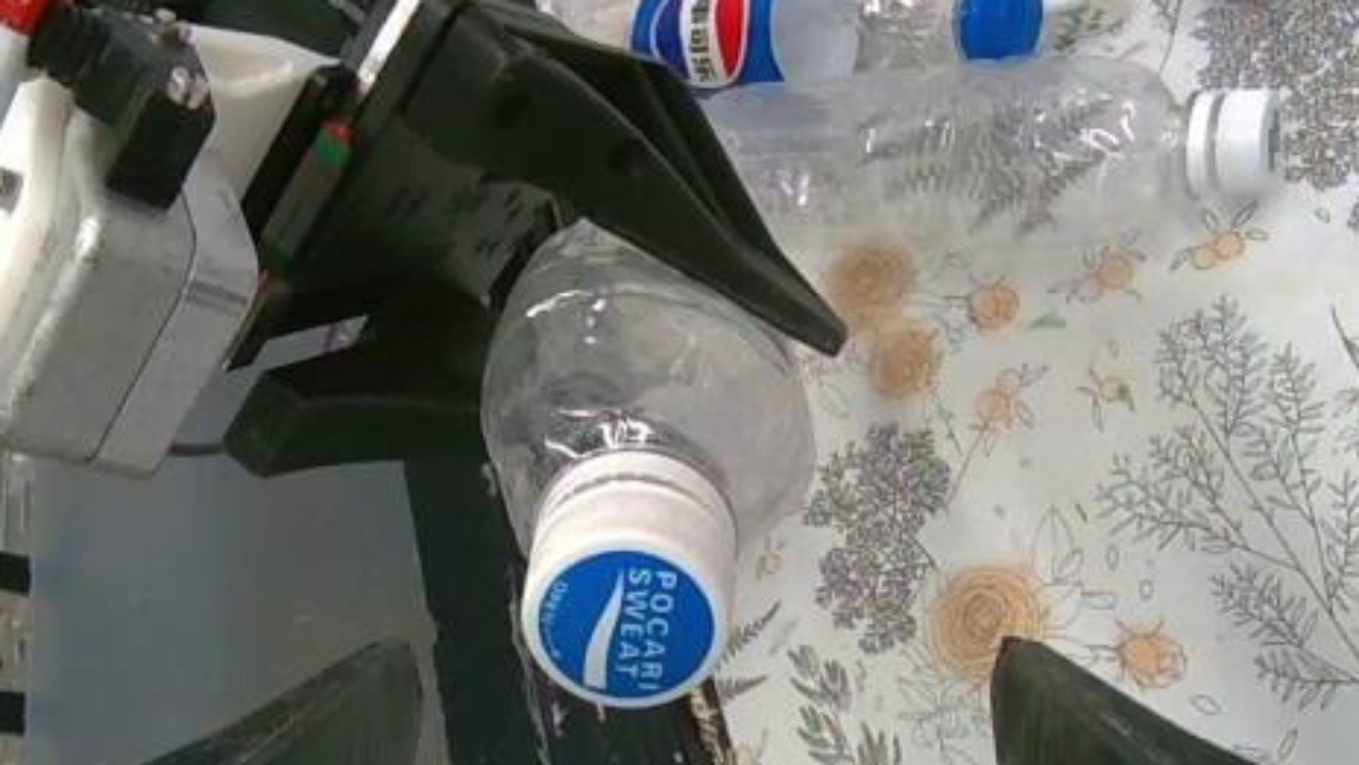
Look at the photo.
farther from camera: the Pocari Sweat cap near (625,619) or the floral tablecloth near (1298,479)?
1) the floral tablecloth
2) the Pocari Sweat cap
1) the floral tablecloth
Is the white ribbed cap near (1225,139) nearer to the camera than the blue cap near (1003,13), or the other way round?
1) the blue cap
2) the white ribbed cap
2) the white ribbed cap
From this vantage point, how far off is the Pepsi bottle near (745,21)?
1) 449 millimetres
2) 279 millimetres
1) 449 millimetres
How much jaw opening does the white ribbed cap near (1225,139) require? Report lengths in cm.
2.9 centimetres.
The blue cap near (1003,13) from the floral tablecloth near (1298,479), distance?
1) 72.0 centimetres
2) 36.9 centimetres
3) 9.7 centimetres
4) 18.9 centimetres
4) 18.9 centimetres
